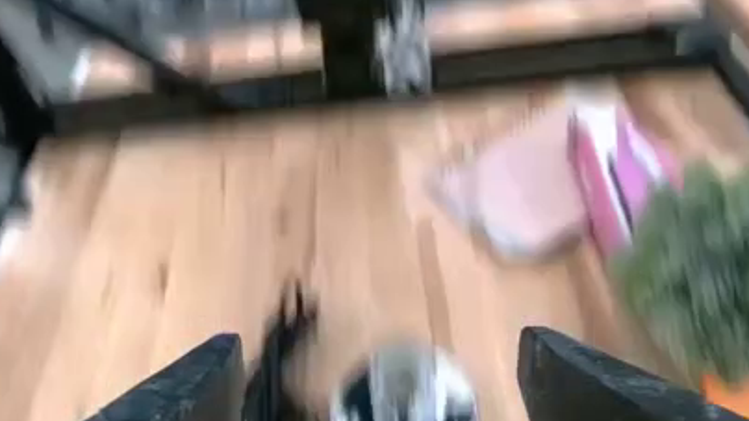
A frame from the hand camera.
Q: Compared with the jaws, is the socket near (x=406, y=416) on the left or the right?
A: right
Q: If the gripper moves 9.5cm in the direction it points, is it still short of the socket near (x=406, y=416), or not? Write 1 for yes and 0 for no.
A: 1
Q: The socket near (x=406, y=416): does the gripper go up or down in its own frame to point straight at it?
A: down
